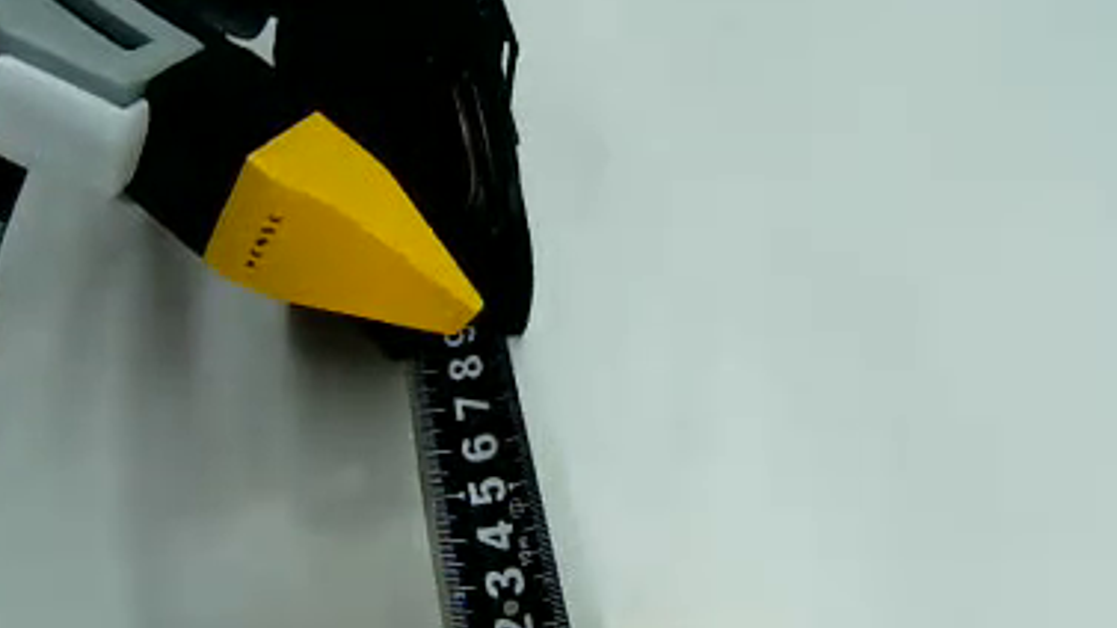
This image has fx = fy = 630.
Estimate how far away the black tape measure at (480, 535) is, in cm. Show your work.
True size ~ 2.1 cm
Edge pixels: (434, 543), (546, 525)
Size in pixels = sqrt((546 - 434)**2 + (543 - 525)**2) = 113 px
Depth = focal length * true size / size in pixels = 630 * 2.1 / 113 = 11.7 cm
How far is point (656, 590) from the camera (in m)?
0.13
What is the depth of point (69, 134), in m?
0.08
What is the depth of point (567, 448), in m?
0.15
